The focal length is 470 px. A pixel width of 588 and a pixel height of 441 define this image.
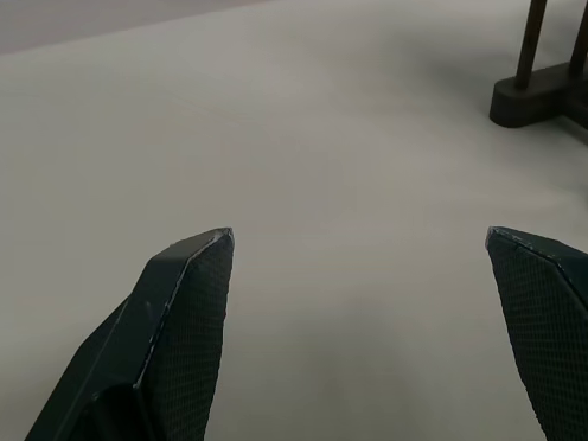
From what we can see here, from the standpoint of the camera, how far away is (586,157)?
0.222 metres

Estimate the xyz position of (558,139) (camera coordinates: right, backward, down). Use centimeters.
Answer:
(13.9, -23.6, -4.3)

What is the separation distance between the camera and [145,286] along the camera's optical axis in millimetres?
73

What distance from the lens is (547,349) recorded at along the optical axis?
0.251 feet

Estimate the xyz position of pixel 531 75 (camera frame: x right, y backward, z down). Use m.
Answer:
(0.133, -0.253, -0.082)

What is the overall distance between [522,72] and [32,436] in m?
0.257

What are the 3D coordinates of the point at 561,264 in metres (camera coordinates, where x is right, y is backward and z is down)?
(0.043, -0.073, 0.007)

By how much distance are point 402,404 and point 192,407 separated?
6.4 cm

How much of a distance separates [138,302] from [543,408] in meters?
0.069

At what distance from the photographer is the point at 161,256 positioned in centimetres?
8.1

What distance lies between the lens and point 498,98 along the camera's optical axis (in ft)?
0.803

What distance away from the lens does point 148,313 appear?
0.068m

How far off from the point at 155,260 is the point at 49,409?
0.089ft

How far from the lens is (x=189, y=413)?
72mm

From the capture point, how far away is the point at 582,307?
2.60 inches

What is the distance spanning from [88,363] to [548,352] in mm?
70

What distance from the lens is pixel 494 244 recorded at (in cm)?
9.9
